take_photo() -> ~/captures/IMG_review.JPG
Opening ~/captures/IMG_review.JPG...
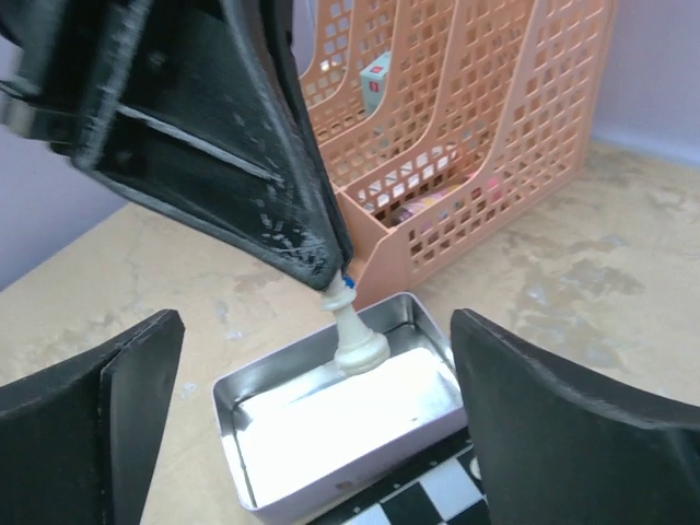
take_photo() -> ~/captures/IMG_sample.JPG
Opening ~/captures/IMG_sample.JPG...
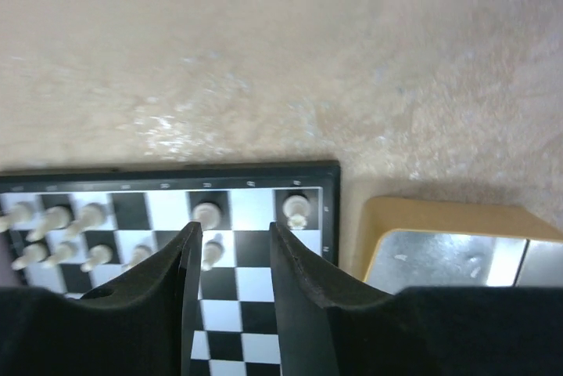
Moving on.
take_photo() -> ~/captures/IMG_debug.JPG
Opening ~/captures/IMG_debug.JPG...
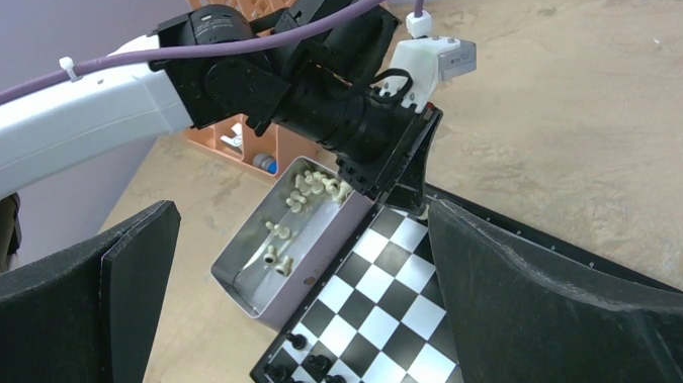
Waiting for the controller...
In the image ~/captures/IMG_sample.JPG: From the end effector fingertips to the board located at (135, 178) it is 13 cm.
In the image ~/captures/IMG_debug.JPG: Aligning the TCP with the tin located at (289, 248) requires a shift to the left.
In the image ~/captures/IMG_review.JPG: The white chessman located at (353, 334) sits 2 cm from the gripper's fingertips.
